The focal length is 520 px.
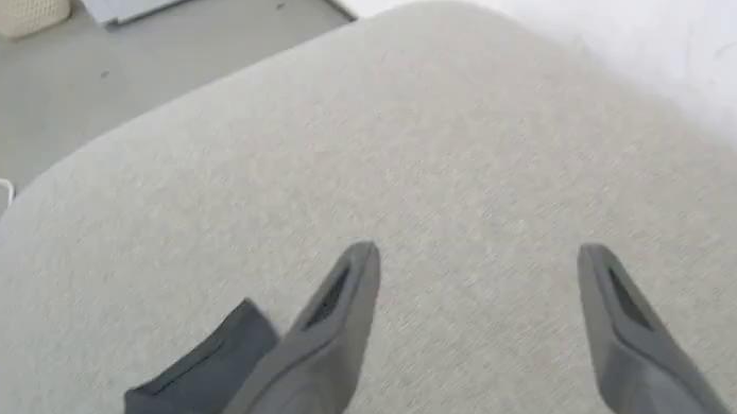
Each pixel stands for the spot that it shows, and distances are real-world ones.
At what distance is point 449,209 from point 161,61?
123.6 centimetres

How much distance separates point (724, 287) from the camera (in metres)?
0.244

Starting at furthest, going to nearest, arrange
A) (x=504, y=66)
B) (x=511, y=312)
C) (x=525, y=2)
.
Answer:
(x=525, y=2) → (x=504, y=66) → (x=511, y=312)

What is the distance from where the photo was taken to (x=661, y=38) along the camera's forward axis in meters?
0.475

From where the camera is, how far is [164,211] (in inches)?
15.13

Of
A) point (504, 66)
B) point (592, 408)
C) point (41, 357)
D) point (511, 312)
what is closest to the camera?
point (592, 408)

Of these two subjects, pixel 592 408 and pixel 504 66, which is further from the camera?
pixel 504 66

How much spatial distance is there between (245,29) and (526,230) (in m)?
1.273

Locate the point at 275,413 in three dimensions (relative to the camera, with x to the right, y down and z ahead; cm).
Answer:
(-1.2, 2.9, 7.7)

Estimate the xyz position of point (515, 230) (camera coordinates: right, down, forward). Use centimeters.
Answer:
(8.4, 1.4, 29.5)

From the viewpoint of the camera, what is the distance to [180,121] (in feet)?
1.501

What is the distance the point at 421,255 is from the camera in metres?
0.299

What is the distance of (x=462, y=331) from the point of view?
260 mm

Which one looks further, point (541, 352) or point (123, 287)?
point (123, 287)

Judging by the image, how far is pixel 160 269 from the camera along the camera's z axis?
35.1cm

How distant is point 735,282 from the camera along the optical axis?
24.5 centimetres

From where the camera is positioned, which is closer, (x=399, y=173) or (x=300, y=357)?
(x=300, y=357)

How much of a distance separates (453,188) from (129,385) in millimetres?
208

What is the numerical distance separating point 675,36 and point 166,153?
46.3cm

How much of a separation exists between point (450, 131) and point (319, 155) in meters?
0.093

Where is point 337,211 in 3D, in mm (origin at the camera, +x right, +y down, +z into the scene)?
(-19, 3, 337)

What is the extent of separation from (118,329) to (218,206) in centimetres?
9.1

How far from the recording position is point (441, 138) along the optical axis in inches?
14.36
